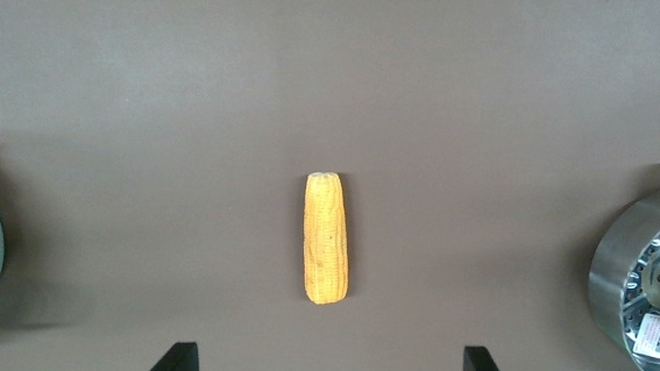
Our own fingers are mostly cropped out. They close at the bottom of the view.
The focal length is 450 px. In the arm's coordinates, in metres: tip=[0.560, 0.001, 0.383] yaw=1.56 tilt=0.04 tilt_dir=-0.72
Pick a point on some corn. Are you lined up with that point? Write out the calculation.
Corn: pixel (327, 261)
Where the gripper would land: (361, 195)
Gap right in the picture ≈ -0.038 m
Gap up in the picture ≈ -0.069 m
Picture right, in the arm's axes = (cos(yaw), sin(yaw)) = (cos(1.56), sin(1.56)) = (0.011, 1.000)
Picture up, in the arm's axes = (-sin(yaw), cos(yaw)) = (-1.000, 0.011)
Move = gap right × picture right + gap up × picture up = -0.038 × (0.011, 1.000) + (-0.069) × (-1.000, 0.011) = (0.069, -0.039) m
New position = tip + move = (0.560, 0.001) + (0.069, -0.039) = (0.629, -0.038) m
Distance to move = √(0.069² + (-0.039)²) = 0.079 m
Lined up (within 0.02 m)? 0.079 ≥ 0.02, so no
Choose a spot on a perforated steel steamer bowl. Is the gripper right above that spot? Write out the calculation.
Perforated steel steamer bowl: pixel (658, 225)
Where the gripper would land: (361, 195)
Gap right in the picture ≈ 0.315 m
Gap up in the picture ≈ -0.024 m
Picture right, in the arm's axes = (cos(yaw), sin(yaw)) = (cos(1.56), sin(1.56)) = (0.011, 1.000)
Picture up, in the arm's axes = (-sin(yaw), cos(yaw)) = (-1.000, 0.011)
Move = gap right × picture right + gap up × picture up = 0.315 × (0.011, 1.000) + (-0.024) × (-1.000, 0.011) = (0.027, 0.315) m
New position = tip + move = (0.560, 0.001) + (0.027, 0.315) = (0.587, 0.316) m
Distance to move = √(0.027² + 0.315²) = 0.316 m
Lined up (within 0.02 m)? 0.316 ≥ 0.02, so no
